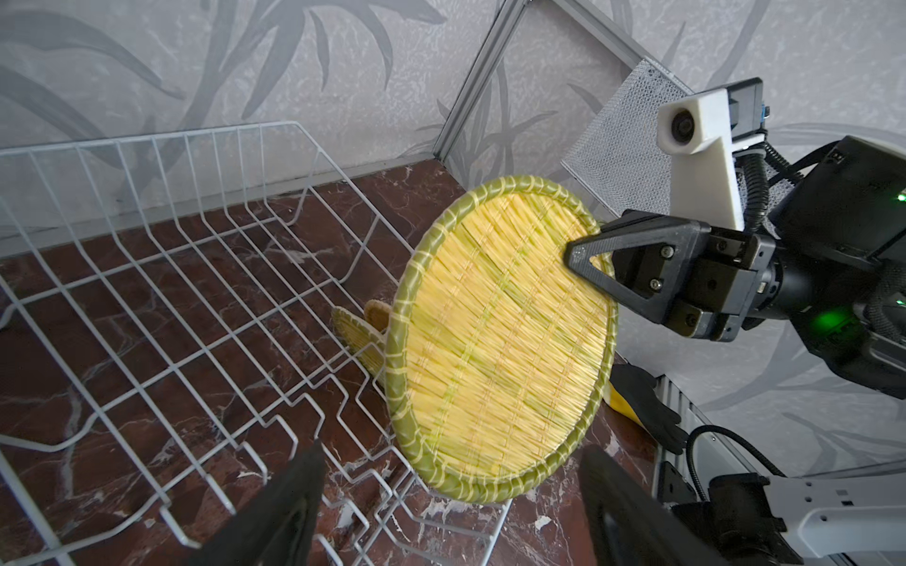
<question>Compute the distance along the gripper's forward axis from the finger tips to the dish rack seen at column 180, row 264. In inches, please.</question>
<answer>10.4 inches</answer>
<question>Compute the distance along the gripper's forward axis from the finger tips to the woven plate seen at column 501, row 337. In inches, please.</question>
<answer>3.8 inches</answer>
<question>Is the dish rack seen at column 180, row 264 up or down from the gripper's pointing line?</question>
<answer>Down</answer>
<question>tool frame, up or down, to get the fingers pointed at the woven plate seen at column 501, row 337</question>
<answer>Down</answer>
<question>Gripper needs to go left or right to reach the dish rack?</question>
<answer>Left</answer>
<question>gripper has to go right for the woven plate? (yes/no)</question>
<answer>Yes</answer>
